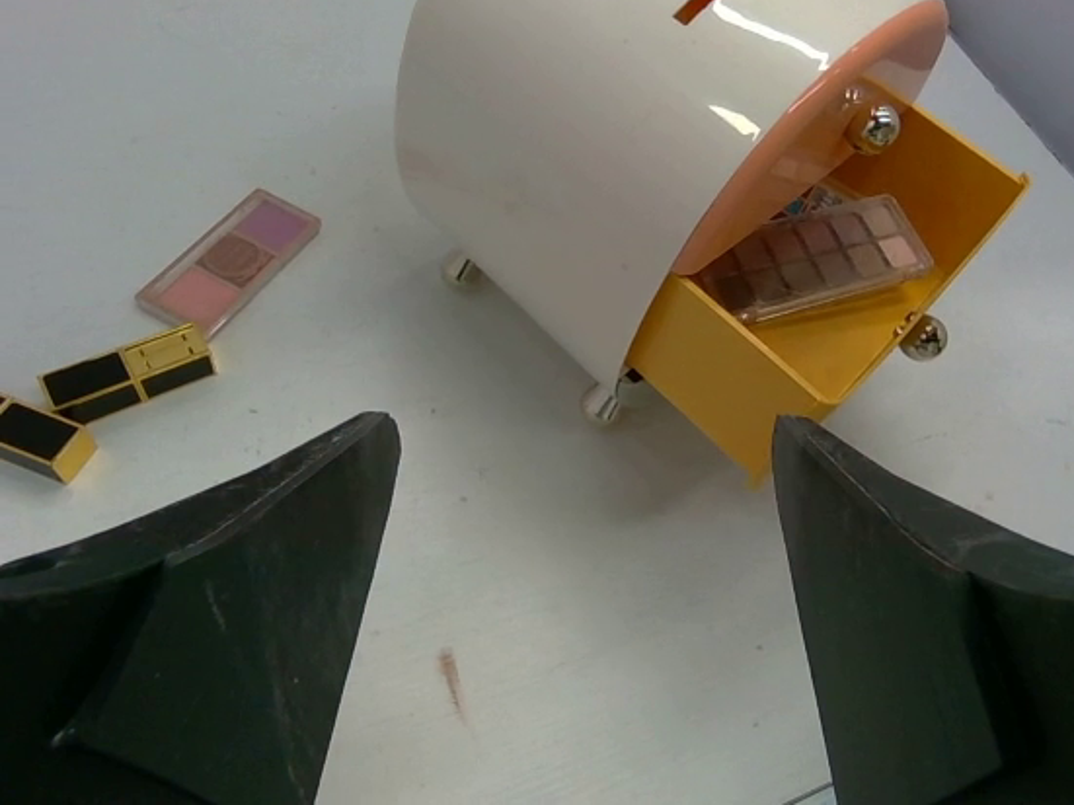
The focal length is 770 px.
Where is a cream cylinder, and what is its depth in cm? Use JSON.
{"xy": [638, 43], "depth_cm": 29.2}
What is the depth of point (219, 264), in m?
0.447
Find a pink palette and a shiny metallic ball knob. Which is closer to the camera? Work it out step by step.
Pink palette: pixel (209, 283), depth ≈ 43.8 cm
Shiny metallic ball knob: pixel (872, 131), depth ≈ 32.5 cm
Comparison: 32.5 < 43.8
Closer: shiny metallic ball knob
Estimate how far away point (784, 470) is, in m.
0.139
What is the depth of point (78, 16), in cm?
53.3
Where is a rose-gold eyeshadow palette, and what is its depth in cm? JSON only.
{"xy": [854, 248], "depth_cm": 42.0}
